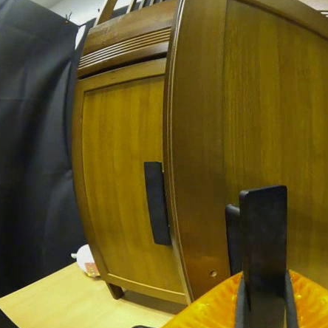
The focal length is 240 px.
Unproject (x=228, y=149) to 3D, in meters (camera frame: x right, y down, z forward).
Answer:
(0.045, -0.012, 0.162)

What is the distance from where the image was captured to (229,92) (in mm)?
161

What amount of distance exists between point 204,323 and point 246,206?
0.242ft

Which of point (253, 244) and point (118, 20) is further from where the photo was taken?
point (118, 20)

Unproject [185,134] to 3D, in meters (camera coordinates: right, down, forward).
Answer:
(0.014, -0.022, 0.154)

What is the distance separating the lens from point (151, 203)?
0.378 meters

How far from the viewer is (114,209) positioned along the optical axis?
471 mm

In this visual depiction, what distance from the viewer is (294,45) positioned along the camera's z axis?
17.4 centimetres

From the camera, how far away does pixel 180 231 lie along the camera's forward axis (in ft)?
0.507

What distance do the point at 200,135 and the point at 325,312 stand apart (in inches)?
5.52

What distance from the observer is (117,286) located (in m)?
0.601

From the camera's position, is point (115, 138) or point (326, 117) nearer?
point (326, 117)

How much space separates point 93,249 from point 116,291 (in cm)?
18.0

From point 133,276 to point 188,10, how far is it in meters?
0.547

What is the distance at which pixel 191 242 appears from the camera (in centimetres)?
15.6

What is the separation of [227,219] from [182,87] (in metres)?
0.106

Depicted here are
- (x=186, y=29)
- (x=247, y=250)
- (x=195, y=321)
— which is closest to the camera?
(x=195, y=321)

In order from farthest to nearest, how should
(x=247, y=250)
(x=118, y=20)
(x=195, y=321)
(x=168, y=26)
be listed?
(x=118, y=20), (x=168, y=26), (x=247, y=250), (x=195, y=321)

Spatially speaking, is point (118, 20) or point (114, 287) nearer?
point (118, 20)

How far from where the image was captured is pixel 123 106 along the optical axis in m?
0.428

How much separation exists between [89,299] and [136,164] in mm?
515

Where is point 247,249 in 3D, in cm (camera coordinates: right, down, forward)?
(4.2, 5.5, 11.7)

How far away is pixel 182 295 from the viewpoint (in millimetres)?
428
